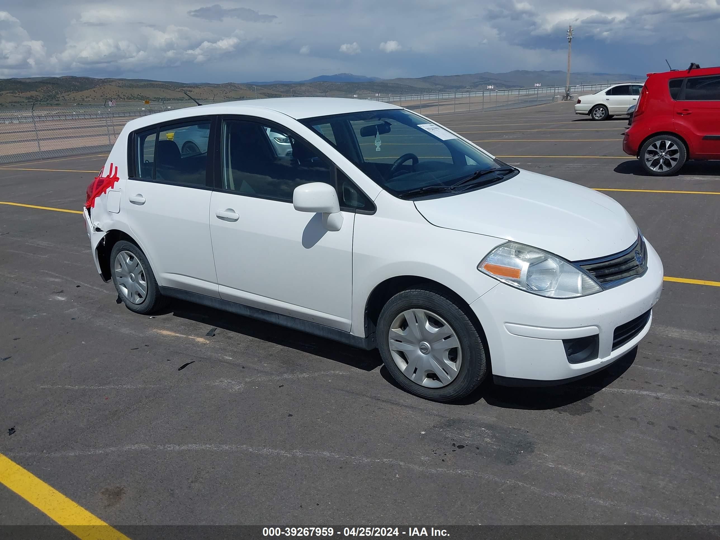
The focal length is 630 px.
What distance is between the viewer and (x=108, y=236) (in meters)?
5.52

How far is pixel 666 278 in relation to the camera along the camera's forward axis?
5879mm

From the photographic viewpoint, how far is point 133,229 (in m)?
5.20

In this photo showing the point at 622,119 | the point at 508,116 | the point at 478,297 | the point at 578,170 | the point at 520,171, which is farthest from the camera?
the point at 508,116

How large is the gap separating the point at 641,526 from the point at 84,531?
2494 millimetres

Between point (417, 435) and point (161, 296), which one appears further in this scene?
point (161, 296)

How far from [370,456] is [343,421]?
40 cm

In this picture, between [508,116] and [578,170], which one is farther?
[508,116]

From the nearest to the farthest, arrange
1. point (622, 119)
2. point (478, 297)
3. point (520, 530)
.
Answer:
point (520, 530) → point (478, 297) → point (622, 119)

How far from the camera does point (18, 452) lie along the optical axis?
11.6 feet

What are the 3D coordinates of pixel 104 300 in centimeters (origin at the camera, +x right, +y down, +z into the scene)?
(-249, 30, 611)

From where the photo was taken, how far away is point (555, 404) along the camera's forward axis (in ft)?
12.4

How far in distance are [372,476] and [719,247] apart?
544 cm

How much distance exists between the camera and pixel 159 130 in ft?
16.8

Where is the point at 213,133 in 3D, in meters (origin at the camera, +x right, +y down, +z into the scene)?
(-1.09, -1.02, 4.67)

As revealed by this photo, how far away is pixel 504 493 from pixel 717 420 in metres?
1.42

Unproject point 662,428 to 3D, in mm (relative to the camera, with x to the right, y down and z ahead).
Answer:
(1668, 872, 3461)

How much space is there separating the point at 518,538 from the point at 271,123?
3049 millimetres

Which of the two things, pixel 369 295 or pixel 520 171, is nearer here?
pixel 369 295

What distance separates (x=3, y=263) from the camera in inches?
300

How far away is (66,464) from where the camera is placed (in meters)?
3.40

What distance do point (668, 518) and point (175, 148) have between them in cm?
415

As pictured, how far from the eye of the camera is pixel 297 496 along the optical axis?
3.03m
